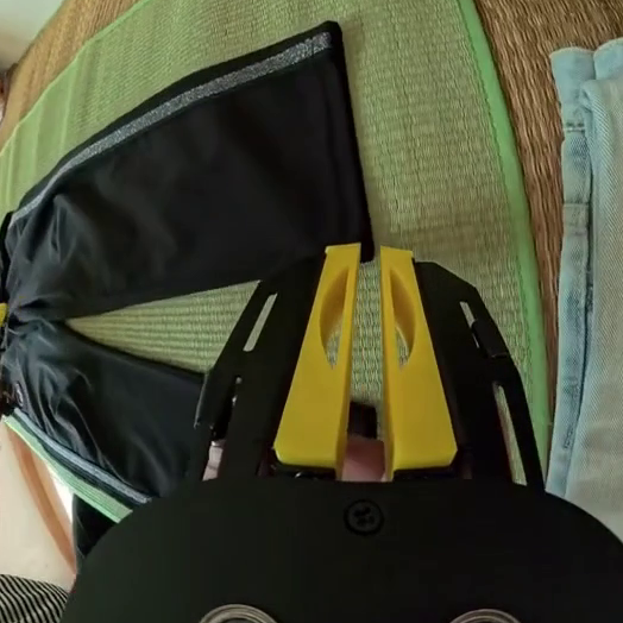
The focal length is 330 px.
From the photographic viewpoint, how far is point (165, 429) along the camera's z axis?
10.16 inches

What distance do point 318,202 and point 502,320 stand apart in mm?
113

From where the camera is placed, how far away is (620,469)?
98mm

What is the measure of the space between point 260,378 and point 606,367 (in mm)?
130

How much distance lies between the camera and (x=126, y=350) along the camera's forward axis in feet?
0.921

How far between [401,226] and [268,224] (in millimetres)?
79

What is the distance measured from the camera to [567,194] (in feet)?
0.364

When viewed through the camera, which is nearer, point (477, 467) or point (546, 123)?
point (477, 467)

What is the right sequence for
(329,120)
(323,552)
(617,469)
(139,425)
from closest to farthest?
(323,552)
(617,469)
(329,120)
(139,425)

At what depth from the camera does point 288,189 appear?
0.593 ft

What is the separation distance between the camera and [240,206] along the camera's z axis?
0.197 metres

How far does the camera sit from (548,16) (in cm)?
10.0

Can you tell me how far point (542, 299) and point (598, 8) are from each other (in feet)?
0.558

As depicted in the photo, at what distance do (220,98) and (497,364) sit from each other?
0.228 m

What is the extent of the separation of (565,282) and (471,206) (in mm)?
57

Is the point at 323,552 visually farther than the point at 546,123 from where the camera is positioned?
No

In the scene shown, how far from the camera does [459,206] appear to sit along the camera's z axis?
0.142 metres

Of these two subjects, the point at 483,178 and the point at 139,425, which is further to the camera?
the point at 139,425

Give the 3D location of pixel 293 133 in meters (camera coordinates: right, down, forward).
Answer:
(-0.013, -0.101, 0.174)

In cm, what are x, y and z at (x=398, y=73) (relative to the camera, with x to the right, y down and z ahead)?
(4.4, -12.6, 14.3)

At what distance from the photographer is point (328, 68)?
0.158m

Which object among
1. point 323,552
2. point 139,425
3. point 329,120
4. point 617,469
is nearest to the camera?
point 323,552

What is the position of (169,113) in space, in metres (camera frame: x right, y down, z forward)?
(-0.117, -0.148, 0.220)
